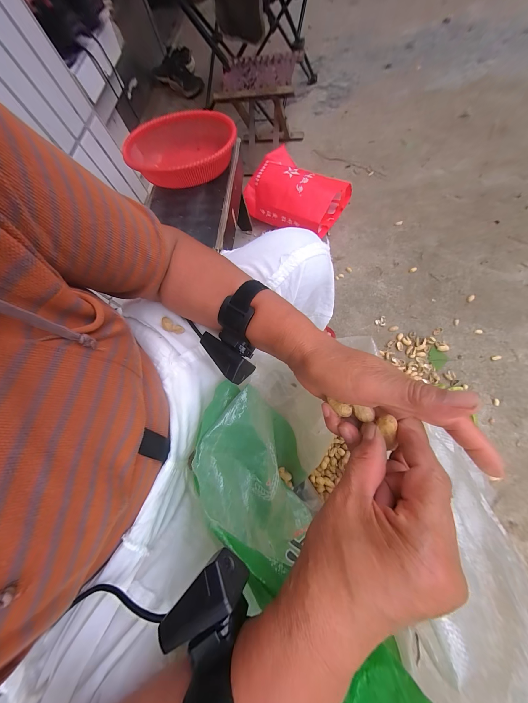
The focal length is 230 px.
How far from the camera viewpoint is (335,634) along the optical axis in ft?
0.396

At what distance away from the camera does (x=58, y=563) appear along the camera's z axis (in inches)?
6.12

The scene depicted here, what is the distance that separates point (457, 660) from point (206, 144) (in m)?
1.028

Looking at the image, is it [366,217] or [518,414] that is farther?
[366,217]

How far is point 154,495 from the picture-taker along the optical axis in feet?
0.833

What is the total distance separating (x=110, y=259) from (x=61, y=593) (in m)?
0.257

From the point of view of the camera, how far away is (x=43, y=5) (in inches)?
25.03

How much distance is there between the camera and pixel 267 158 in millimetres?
869

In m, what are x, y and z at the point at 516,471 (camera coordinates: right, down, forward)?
(0.648, 0.309, 0.589)

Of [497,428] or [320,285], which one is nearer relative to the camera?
[320,285]

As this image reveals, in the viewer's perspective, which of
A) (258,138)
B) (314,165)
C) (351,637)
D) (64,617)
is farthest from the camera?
(258,138)

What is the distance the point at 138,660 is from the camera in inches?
7.73

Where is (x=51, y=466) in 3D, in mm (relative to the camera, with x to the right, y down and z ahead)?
(-142, 77, 154)

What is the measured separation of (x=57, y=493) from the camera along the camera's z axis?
6.13 inches

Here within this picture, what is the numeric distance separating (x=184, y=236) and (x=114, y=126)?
114.1cm

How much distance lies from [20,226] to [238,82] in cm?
146.5

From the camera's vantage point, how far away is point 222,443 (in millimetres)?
295

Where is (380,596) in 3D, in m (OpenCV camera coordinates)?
(0.059, 0.123, 0.115)

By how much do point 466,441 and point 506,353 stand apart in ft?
2.591

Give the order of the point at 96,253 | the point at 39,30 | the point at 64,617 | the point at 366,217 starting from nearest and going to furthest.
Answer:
the point at 96,253, the point at 64,617, the point at 39,30, the point at 366,217

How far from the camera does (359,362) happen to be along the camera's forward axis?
0.164 metres

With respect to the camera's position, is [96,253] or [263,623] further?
[96,253]
